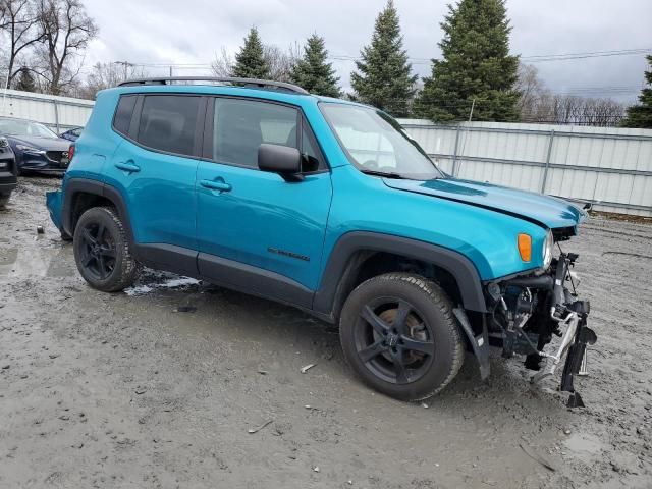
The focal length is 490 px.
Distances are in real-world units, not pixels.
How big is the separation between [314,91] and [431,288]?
2694 centimetres

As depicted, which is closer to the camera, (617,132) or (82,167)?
(82,167)

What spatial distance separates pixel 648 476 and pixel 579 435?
1.27 feet

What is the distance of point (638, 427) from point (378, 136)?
8.56 ft

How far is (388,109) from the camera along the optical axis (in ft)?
97.2

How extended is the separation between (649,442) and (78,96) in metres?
62.3

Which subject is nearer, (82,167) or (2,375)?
(2,375)

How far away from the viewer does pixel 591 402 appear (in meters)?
3.23

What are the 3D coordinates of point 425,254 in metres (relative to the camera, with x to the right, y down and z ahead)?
(0.57, 0.06, 2.83)

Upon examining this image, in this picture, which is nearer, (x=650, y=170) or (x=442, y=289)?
(x=442, y=289)

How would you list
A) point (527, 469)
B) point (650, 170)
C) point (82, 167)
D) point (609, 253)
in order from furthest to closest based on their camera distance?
point (650, 170), point (609, 253), point (82, 167), point (527, 469)

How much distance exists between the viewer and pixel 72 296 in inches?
179

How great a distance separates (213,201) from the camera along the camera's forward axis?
3.64m

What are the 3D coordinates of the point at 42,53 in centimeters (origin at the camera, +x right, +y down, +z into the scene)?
(-2704, -1821, 4706)

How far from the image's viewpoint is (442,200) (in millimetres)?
2887

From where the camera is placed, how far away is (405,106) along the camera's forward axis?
29.6m

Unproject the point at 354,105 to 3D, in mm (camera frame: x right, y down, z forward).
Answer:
(225, -1117, 3967)

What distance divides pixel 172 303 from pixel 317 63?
1036 inches

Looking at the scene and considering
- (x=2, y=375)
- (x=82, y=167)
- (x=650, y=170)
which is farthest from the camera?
(x=650, y=170)

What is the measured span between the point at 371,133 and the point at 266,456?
243 cm

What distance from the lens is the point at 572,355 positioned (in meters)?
2.89

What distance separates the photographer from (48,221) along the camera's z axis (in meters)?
7.92

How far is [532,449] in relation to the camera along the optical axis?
2697 millimetres
